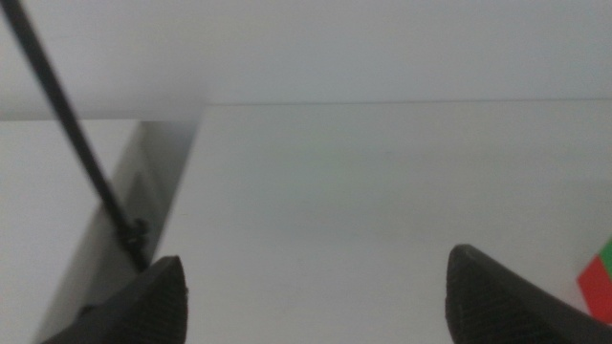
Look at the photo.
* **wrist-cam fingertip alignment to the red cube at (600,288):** right 28 cm and down 19 cm
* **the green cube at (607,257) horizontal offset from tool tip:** right 29 cm
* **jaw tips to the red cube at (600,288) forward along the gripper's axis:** 26 cm
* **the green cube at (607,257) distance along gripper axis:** 26 cm
